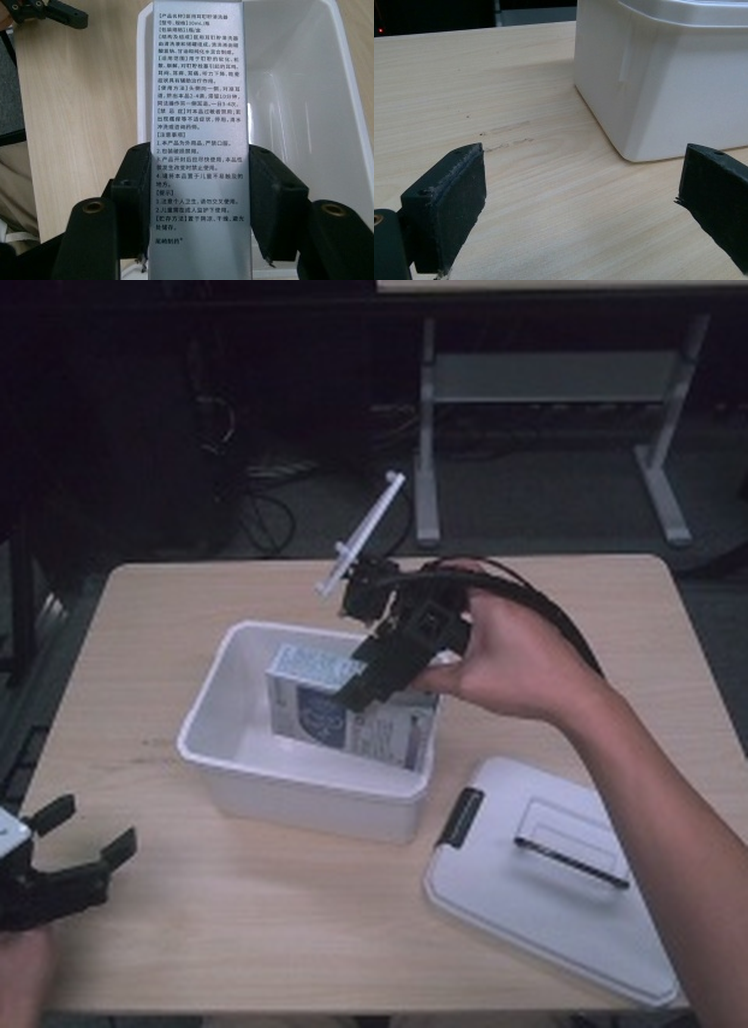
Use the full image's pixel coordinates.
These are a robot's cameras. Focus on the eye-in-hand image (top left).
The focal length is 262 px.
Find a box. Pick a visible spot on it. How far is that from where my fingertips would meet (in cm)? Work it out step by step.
Where the fingertips would meet: at (192, 159), depth ≈ 11.2 cm
Box: at (197, 120), depth ≈ 8.0 cm
Ahead = object depth - fingertip depth = 8.0 - 11.2 = -3.2 cm
Right of the fingertips ≈ -0.1 cm
Down from the fingertips ≈ -1.4 cm
Distance = √(ahead² + right² + down²) = √((-3.2)² + (-0.1)² + (-1.4)²) = 3.5 cm
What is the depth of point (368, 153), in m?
0.20
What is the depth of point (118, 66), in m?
0.37
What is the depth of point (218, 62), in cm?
8.3
